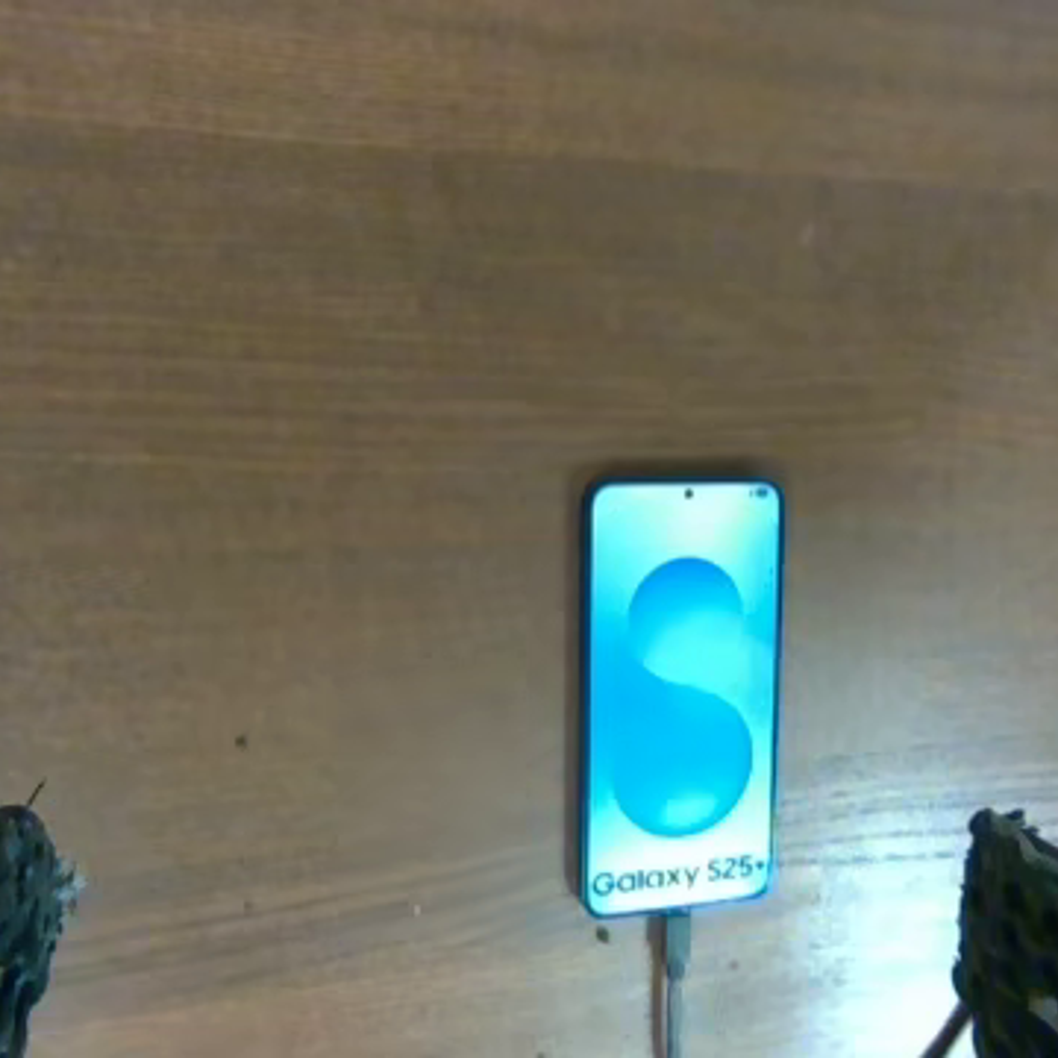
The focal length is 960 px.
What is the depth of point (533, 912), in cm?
34.4
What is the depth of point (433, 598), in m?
0.323
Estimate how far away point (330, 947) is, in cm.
32.4
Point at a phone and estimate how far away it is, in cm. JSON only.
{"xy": [680, 533], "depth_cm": 33.6}
